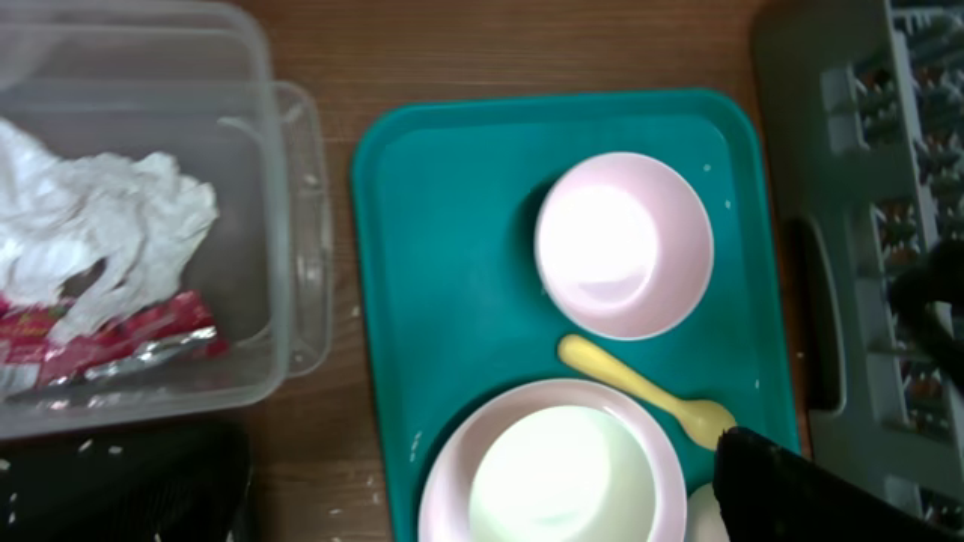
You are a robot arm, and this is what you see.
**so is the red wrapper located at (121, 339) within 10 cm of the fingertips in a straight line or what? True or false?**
False

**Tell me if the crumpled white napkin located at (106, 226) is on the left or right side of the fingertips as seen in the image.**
left

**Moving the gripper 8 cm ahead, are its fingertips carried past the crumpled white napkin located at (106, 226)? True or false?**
False

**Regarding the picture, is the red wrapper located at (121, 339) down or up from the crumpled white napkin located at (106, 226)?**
down

